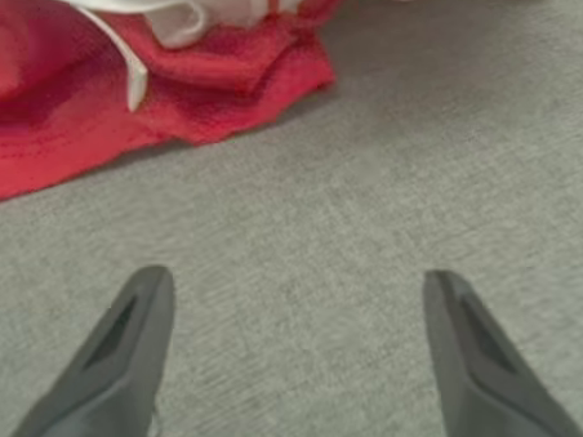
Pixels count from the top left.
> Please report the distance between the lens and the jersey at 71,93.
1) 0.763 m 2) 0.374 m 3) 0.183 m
3
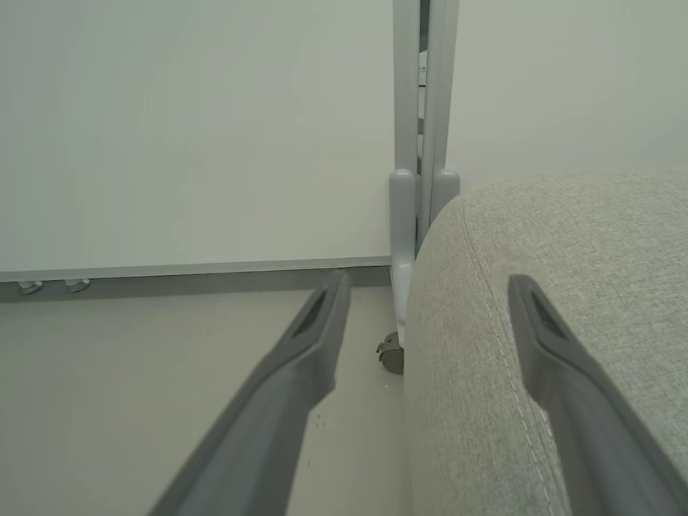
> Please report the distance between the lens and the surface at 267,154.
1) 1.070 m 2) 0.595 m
2
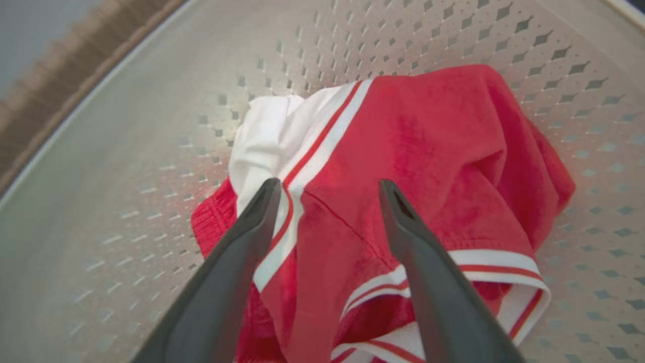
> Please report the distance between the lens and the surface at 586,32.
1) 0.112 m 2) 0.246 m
1
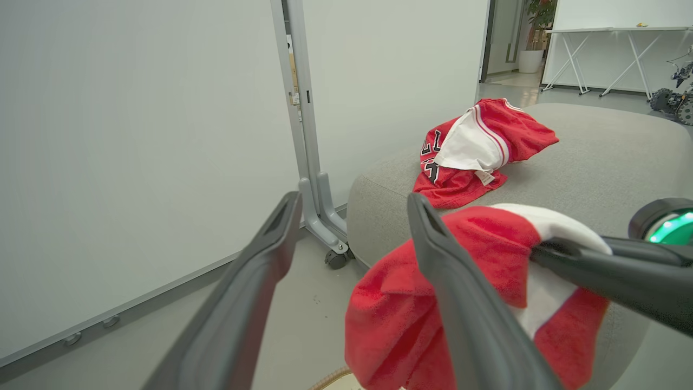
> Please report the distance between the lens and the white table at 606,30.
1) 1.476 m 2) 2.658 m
2
